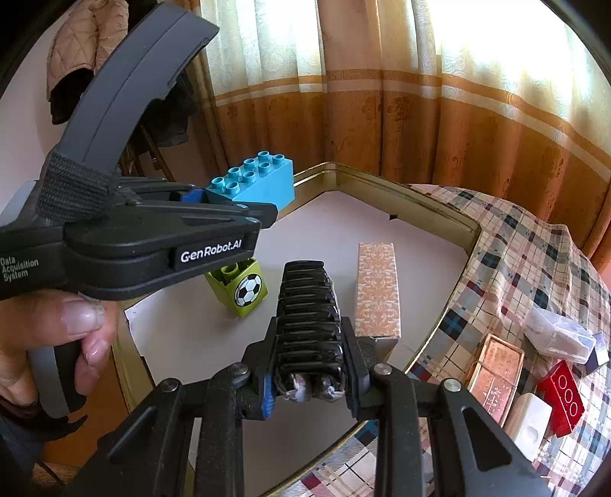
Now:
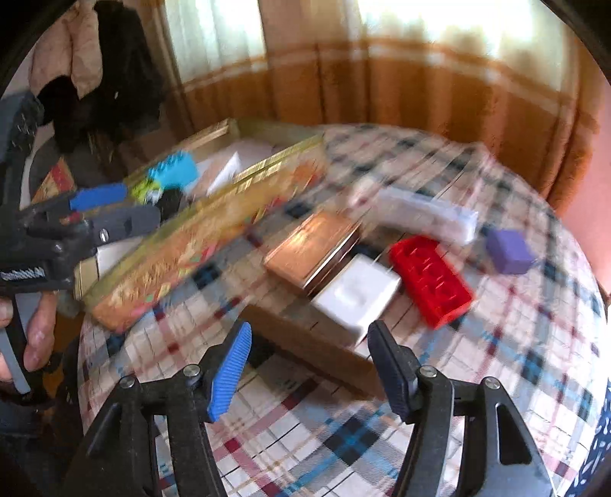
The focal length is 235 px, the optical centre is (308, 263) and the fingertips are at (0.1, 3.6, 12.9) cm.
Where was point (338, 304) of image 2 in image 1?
[524, 444]
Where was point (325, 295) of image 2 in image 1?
[518, 437]
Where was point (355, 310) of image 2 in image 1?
[533, 445]
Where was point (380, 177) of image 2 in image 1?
[507, 276]
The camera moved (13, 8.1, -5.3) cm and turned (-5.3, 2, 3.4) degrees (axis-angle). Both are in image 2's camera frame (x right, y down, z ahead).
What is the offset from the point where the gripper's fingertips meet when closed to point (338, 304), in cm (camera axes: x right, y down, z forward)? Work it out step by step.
Same point in image 1: (524, 444)
Lens distortion: too large to triangulate
Depth by eye ~ 13.3 cm
Right of the camera = (x - centre x) * depth / focal length = (338 - 308) * 13.3 / 235 = 1.7 cm
Down from the camera = (y - centre y) * depth / focal length = (304 - 263) * 13.3 / 235 = 2.3 cm
From the fingertips = (right, down, depth) - fingertips = (1.7, 2.3, 13.3) - (0.1, 3.6, 12.9) = (1.6, -1.3, 0.4) cm
Between the fingers? maybe
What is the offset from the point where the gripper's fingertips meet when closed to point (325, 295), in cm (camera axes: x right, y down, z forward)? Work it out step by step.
Same point in image 1: (518, 437)
Lens distortion: too large to triangulate
Depth by eye ~ 13.8 cm
Right of the camera = (x - centre x) * depth / focal length = (325 - 308) * 13.8 / 235 = 1.0 cm
Down from the camera = (y - centre y) * depth / focal length = (295 - 263) * 13.8 / 235 = 1.9 cm
From the fingertips = (right, down, depth) - fingertips = (1.0, 1.9, 13.8) - (0.1, 3.6, 12.9) = (0.9, -1.7, 0.9) cm
Between the fingers? maybe
